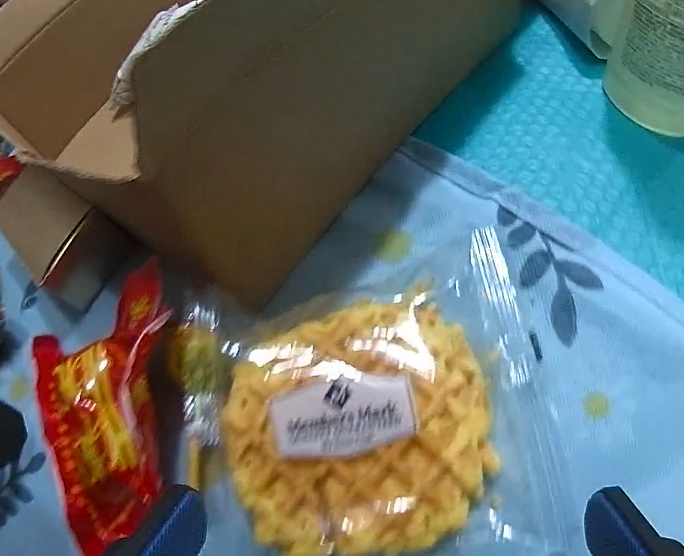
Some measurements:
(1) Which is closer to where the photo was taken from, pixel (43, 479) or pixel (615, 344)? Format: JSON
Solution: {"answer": "pixel (615, 344)"}
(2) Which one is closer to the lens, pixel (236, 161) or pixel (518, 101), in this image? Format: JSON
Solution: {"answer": "pixel (236, 161)"}
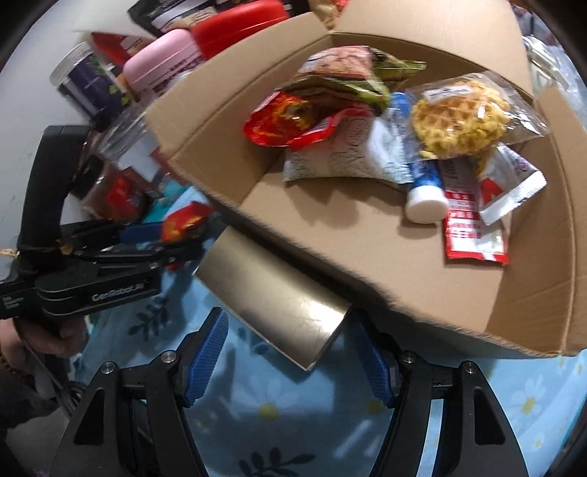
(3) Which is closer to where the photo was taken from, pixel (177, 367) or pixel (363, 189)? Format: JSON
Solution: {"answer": "pixel (177, 367)"}
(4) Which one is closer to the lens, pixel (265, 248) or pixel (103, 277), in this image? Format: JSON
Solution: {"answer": "pixel (103, 277)"}
